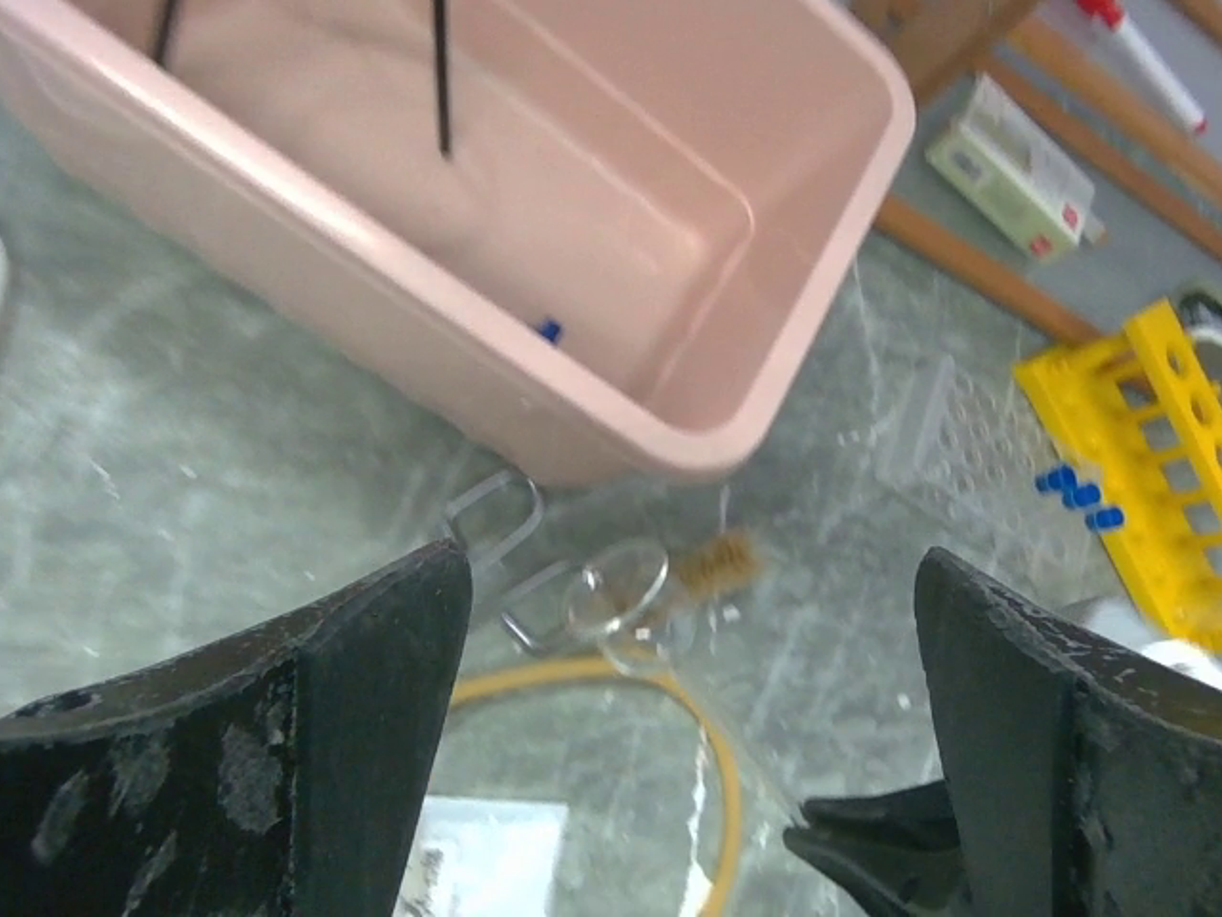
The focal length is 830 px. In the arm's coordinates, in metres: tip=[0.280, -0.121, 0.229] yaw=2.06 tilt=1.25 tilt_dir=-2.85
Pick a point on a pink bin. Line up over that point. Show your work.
Pink bin: pixel (644, 205)
Where the gripper would land: (429, 650)
Gap right in the image ≈ 0.080 m
Gap up in the image ≈ 0.233 m
Image right, in the arm's axes = (cos(yaw), sin(yaw)) = (cos(2.06), sin(2.06)) = (-0.470, 0.883)
Image up, in the arm's axes = (-sin(yaw), cos(yaw)) = (-0.883, -0.470)
Move = gap right · image right + gap up · image up = 0.080 · (-0.470, 0.883) + 0.233 · (-0.883, -0.470) = (-0.243, -0.039) m
New position = tip + move = (0.280, -0.121) + (-0.243, -0.039) = (0.037, -0.160) m
Length of the move = √((-0.243)² + (-0.039)²) = 0.246 m
Already lined up (within 0.02 m)? 0.246 ≥ 0.02, so no
